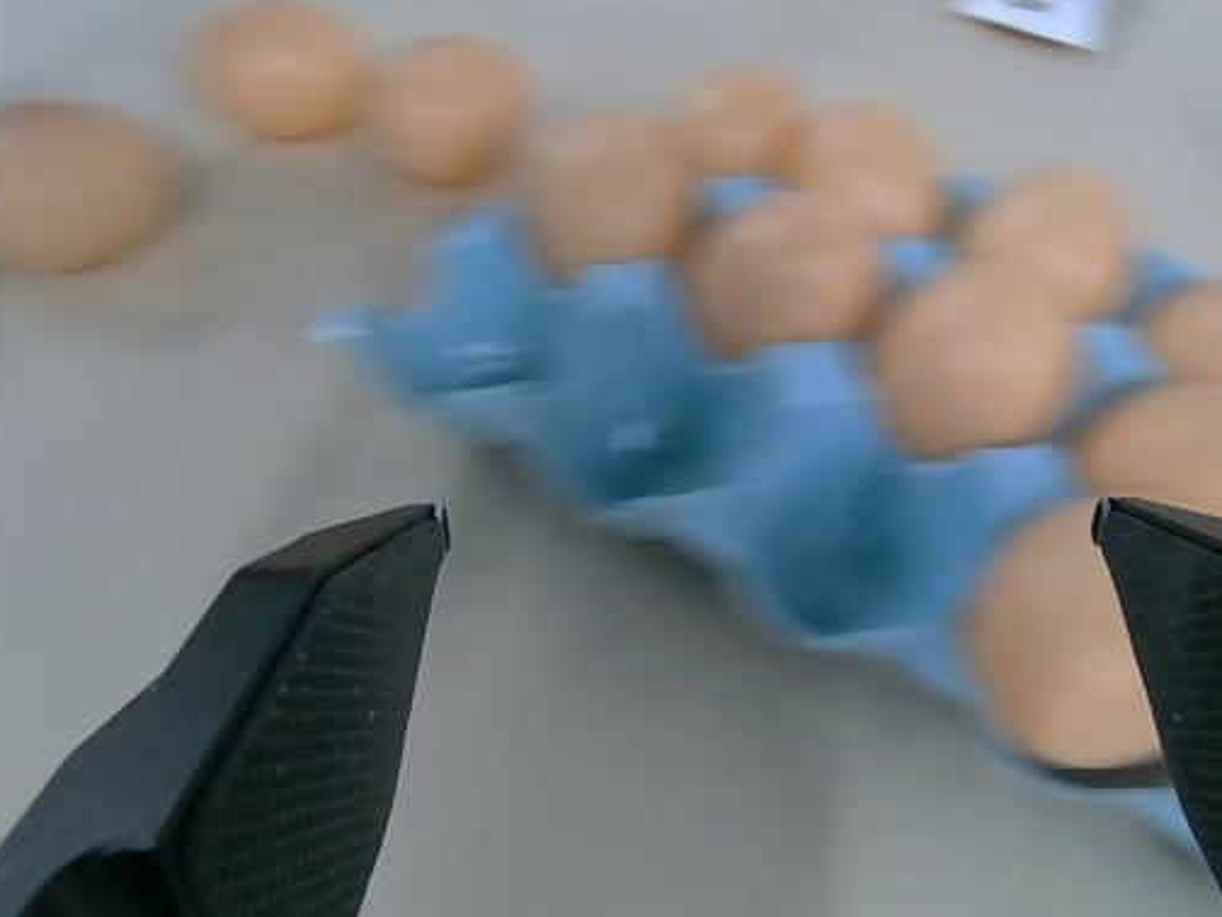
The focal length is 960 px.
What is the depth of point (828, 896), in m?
0.157
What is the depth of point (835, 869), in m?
0.160
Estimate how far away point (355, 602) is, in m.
0.078
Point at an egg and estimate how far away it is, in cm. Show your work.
Location: (71, 180)
Edge pixels: (75, 103), (75, 268)
Size in the image = 268 - 103 = 165 px
Physical size ≈ 4.2 cm
Depth = focal length · physical size / size in the image = 960 · 4.2 / 165 = 24.4 cm
